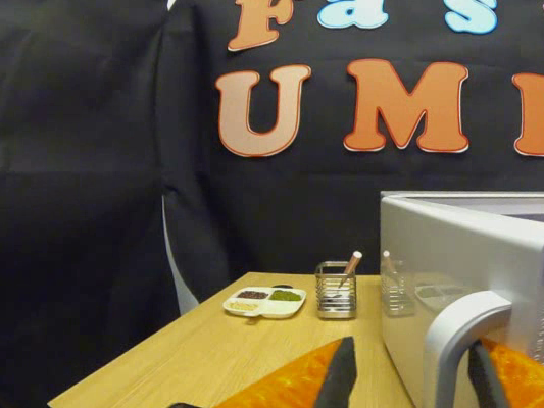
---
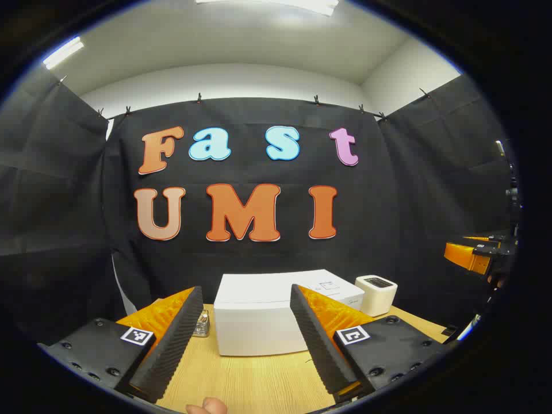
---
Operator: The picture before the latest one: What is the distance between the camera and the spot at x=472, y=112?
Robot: approximately 78.6 centimetres
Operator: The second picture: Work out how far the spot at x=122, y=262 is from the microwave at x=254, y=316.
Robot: approximately 88.4 centimetres
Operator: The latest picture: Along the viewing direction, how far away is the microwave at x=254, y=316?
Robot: approximately 36.9 centimetres
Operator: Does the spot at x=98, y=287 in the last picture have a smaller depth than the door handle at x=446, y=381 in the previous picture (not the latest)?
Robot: no
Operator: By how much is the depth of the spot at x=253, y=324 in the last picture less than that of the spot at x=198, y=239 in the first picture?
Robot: 74.4 centimetres
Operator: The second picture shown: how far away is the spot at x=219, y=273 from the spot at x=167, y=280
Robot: approximately 30.1 centimetres
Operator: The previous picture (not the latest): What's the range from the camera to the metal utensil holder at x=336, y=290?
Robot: approximately 61.0 centimetres
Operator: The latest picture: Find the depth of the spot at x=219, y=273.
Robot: approximately 82.9 centimetres
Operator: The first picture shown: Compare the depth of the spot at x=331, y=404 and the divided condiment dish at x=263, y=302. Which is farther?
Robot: the divided condiment dish at x=263, y=302
